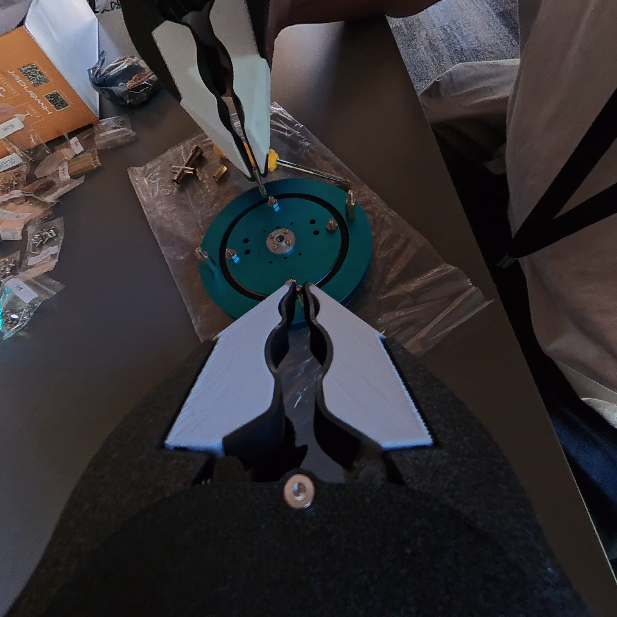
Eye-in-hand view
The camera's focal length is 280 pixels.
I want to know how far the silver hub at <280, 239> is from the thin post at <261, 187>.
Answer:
Estimated: 0.045m.
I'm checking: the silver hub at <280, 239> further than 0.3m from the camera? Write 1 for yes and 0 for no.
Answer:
0
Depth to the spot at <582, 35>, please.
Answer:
The spot at <582, 35> sits about 0.179m away.
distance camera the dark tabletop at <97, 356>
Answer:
Close to 0.202m.
